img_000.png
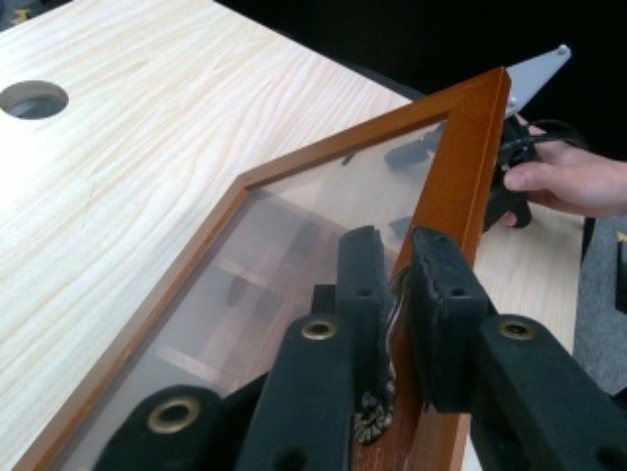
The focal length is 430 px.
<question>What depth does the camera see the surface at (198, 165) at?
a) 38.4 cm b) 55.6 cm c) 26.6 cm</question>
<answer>a</answer>
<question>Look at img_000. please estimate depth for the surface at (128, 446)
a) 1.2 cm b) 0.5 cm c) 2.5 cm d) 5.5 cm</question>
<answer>d</answer>
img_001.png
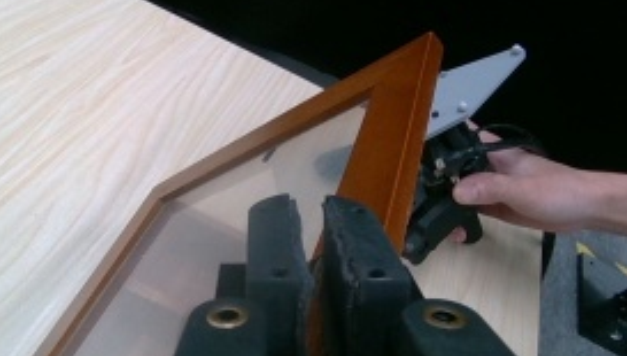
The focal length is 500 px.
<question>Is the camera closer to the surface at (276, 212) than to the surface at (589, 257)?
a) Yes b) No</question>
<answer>a</answer>
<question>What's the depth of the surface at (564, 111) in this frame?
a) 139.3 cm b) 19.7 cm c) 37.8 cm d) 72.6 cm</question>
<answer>d</answer>
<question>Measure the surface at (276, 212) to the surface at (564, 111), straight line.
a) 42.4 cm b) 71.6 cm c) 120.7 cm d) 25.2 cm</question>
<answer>b</answer>
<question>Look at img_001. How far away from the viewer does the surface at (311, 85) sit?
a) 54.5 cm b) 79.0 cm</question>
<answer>a</answer>
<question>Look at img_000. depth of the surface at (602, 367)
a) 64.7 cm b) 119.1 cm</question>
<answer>b</answer>
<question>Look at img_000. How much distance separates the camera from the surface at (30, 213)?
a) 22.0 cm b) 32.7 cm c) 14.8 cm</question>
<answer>b</answer>
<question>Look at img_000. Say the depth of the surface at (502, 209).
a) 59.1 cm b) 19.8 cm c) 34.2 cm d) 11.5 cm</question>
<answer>c</answer>
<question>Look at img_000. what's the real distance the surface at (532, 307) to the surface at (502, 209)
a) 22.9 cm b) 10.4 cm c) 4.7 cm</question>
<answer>b</answer>
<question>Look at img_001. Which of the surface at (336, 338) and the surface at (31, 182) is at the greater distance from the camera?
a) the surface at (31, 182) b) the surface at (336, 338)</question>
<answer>a</answer>
